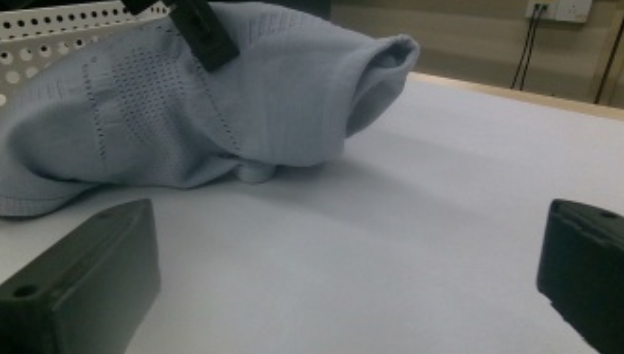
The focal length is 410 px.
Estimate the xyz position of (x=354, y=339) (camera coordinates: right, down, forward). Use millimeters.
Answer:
(18, 70, 174)

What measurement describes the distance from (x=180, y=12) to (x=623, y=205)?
11.57 inches

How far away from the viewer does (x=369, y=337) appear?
0.175 meters

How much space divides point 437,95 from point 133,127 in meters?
0.314

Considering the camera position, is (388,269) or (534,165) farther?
(534,165)

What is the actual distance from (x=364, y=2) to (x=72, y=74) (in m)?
1.602

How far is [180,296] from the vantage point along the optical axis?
19.8 centimetres

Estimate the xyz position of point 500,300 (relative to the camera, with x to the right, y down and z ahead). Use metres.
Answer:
(0.089, 0.058, 0.191)

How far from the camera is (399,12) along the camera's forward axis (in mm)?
1600

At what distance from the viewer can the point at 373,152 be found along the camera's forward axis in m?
0.329

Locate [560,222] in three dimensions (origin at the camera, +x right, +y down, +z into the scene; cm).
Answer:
(5.3, 1.0, 8.7)

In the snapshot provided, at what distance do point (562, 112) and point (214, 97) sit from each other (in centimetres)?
32.9

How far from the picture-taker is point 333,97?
0.821ft

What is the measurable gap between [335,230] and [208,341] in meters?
0.098

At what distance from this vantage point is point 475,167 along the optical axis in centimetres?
30.5

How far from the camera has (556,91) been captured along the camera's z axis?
136.9 cm

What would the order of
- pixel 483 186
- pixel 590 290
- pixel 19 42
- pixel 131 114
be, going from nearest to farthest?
pixel 590 290
pixel 131 114
pixel 483 186
pixel 19 42

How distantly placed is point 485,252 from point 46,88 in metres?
0.278

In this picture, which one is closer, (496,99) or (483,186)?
(483,186)

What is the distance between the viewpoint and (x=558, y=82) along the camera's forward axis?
1.354 m

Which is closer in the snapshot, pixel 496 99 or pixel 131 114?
pixel 131 114

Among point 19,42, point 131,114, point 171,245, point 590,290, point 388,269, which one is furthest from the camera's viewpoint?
point 19,42

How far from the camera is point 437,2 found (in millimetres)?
1493
